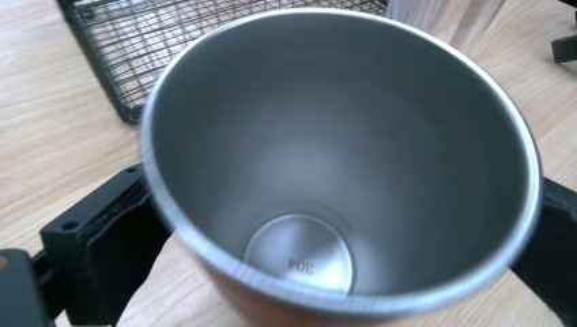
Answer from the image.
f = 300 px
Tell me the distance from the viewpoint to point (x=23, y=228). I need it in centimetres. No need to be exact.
Around 18 cm.
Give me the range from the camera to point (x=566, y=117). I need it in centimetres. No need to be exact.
Around 26 cm.
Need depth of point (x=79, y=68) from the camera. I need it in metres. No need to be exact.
Around 0.27 m.
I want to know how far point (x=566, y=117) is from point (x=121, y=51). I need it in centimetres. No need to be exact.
Around 42 cm.
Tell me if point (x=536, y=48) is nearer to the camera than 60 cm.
Yes.
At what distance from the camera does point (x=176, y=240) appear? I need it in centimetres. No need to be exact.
Around 18 cm.
